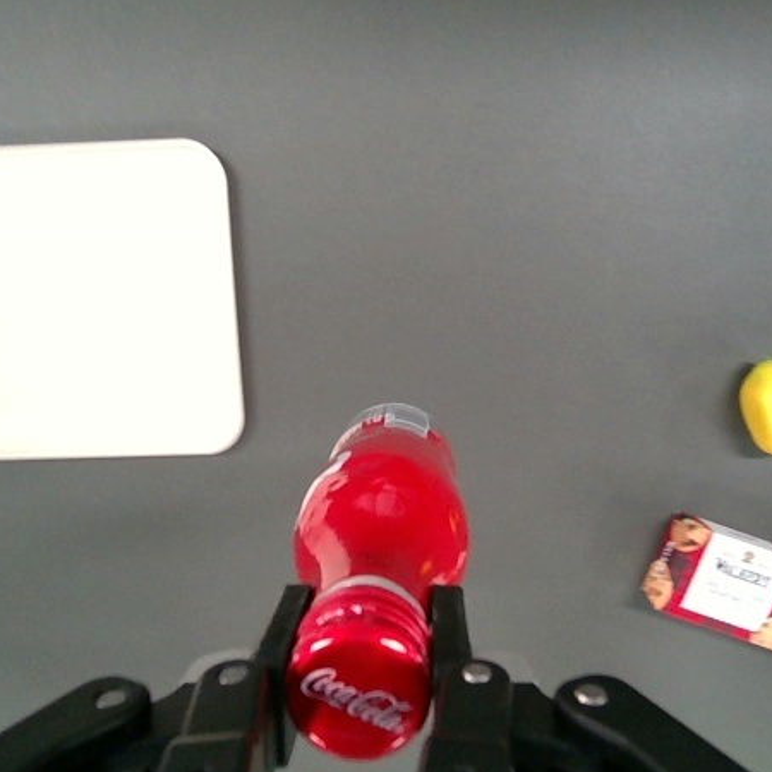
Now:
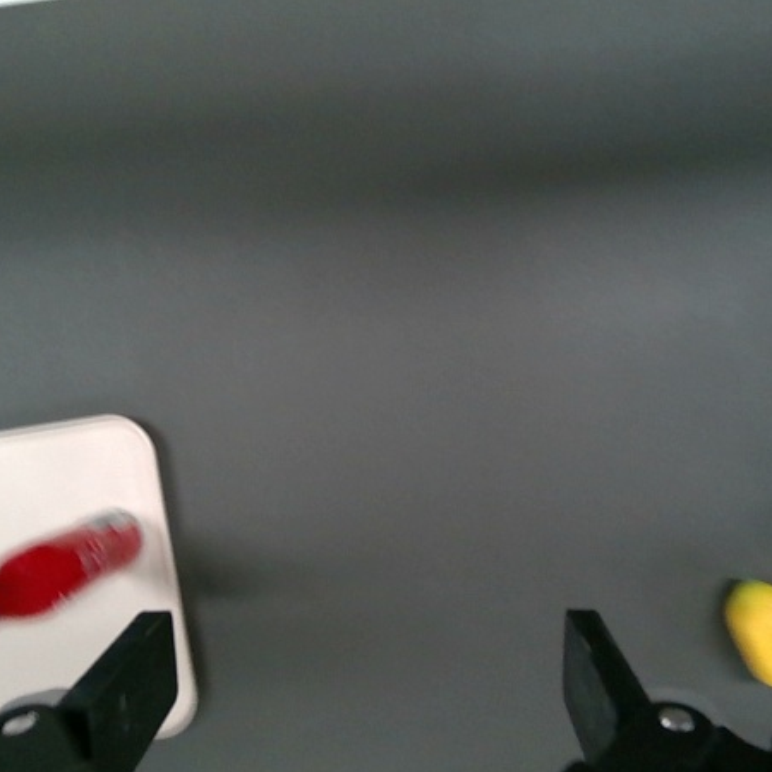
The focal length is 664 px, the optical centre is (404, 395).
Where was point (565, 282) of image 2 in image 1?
[643, 60]
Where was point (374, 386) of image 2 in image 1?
[448, 142]
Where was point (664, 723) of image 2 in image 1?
on the gripper
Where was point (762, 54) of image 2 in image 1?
out of view
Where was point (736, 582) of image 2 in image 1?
[755, 365]
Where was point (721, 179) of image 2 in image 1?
out of view
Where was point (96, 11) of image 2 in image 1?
out of view
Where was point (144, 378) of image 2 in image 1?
[222, 107]
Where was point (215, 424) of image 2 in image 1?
[288, 162]
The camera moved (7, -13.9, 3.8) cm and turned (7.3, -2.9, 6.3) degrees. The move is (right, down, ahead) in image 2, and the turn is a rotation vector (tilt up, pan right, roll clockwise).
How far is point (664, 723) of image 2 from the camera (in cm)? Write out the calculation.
In image 1: it moves with the camera, so can't triangulate
Estimated depth ≈ 9.2 cm
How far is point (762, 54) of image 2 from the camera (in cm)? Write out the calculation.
In image 1: out of view, so can't triangulate
Estimated depth ≈ 51.1 cm
